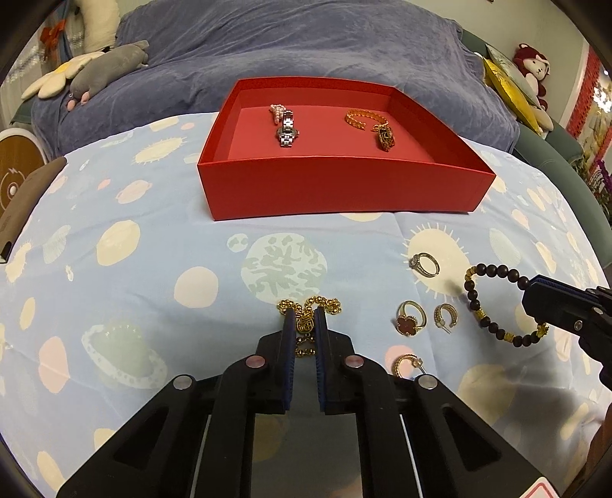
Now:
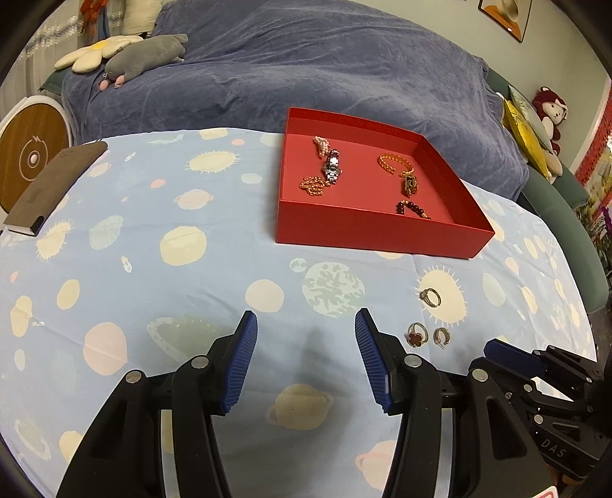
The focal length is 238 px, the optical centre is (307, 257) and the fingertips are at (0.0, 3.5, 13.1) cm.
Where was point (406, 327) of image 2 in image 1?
[394, 309]
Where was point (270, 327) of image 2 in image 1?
[200, 327]
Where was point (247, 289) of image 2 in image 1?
[176, 281]
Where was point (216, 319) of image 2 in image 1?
[142, 323]
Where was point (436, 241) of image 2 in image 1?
[422, 191]
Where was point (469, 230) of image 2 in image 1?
[462, 172]
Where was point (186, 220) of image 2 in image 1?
[123, 214]
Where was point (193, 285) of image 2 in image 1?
[121, 286]
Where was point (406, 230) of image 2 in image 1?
[379, 179]
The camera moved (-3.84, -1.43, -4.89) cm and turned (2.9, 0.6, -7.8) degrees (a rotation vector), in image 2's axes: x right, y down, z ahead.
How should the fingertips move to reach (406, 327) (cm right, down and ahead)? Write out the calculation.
Same point in image 1: (394, 309)
Lens distortion: too large to triangulate
Estimated depth: about 18.2 cm
Right of the camera: about 8.4 cm
Down from the camera: about 5.8 cm
Offset = (right, down, depth) - fingertips = (8.4, 5.8, 18.2) - (0.0, 3.5, 13.1) = (8.4, 2.3, 5.1) cm
Between the fingers? no
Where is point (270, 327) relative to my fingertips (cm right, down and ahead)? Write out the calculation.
Same point in image 1: (200, 327)
Lens distortion: too large to triangulate
Estimated depth: about 16.4 cm
Right of the camera: about -2.7 cm
Down from the camera: about 5.0 cm
Offset = (right, down, depth) - fingertips = (-2.7, 5.0, 16.4) - (0.0, 3.5, 13.1) = (-2.7, 1.5, 3.3) cm
Between the fingers? no
